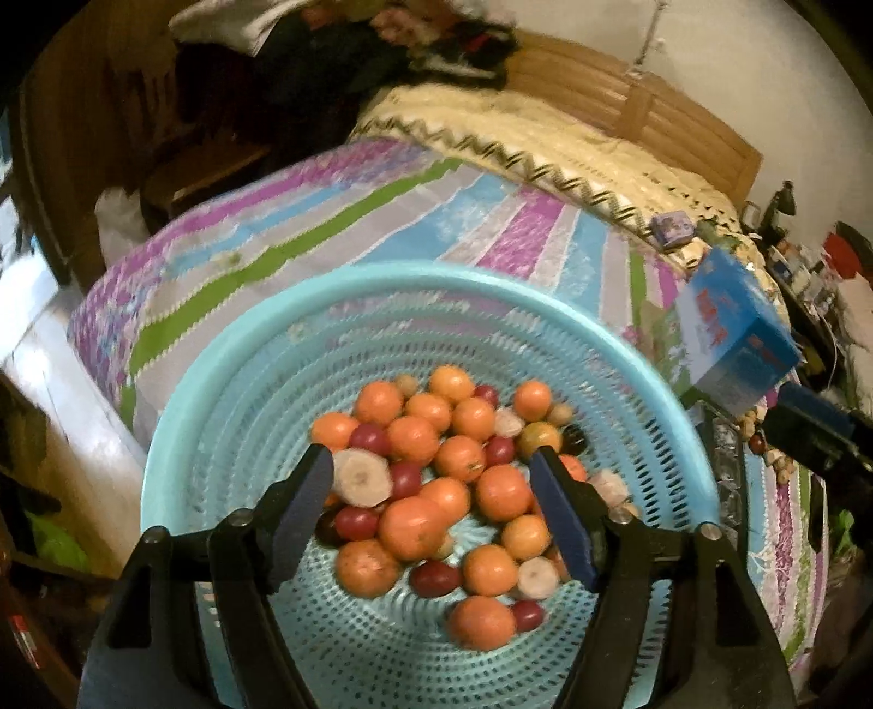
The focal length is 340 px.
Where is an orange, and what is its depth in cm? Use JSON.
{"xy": [380, 400], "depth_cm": 25.6}
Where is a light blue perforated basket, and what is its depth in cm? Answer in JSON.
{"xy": [298, 358], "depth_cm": 22.7}
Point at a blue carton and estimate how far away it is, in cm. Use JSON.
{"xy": [723, 348], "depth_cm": 22.4}
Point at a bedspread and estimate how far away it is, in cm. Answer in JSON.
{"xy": [374, 198], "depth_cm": 50.6}
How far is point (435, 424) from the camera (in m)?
0.265
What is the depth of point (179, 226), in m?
0.383
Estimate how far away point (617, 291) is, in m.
0.493
